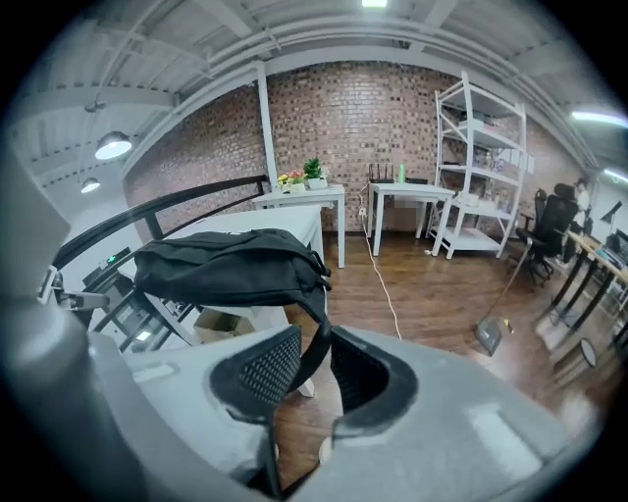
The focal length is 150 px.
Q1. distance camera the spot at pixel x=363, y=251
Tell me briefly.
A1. Maybe 1.73m.

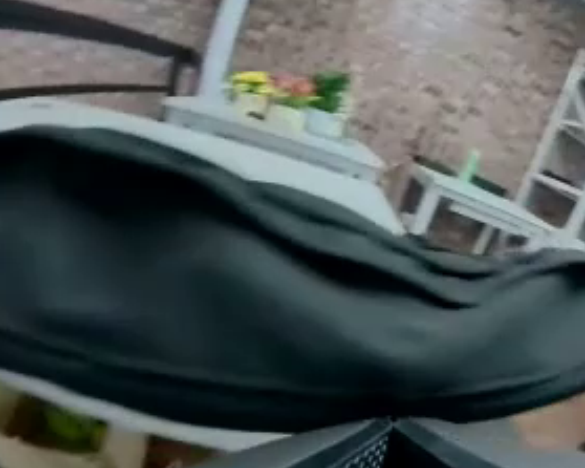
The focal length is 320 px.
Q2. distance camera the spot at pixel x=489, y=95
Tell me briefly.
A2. Maybe 1.72m.

